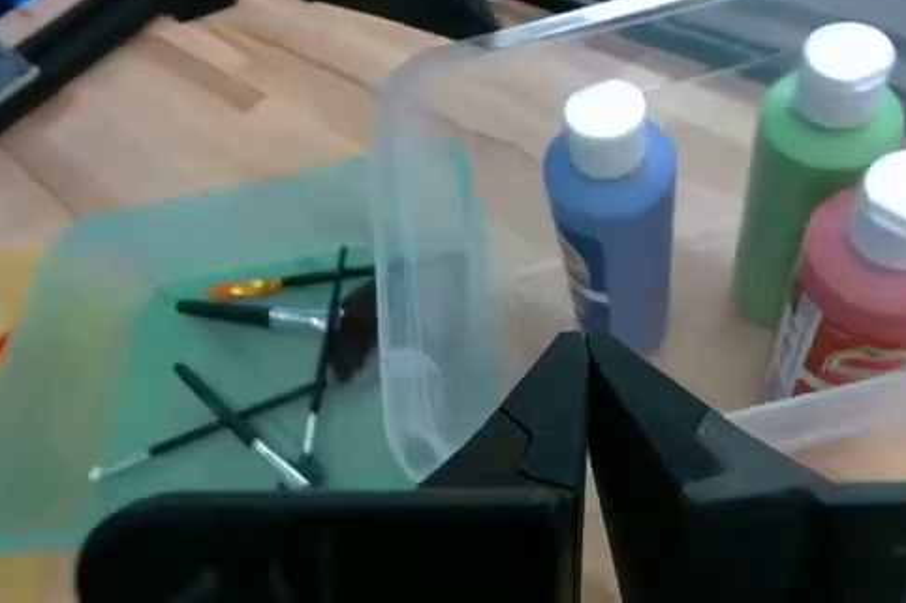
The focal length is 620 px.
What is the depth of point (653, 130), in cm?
22.1
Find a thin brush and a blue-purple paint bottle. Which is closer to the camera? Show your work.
Thin brush: pixel (245, 432), depth ≈ 34.0 cm
Blue-purple paint bottle: pixel (611, 158), depth ≈ 20.4 cm
Comparison: 20.4 < 34.0
Answer: blue-purple paint bottle
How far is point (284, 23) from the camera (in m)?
0.56
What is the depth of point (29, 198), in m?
0.49
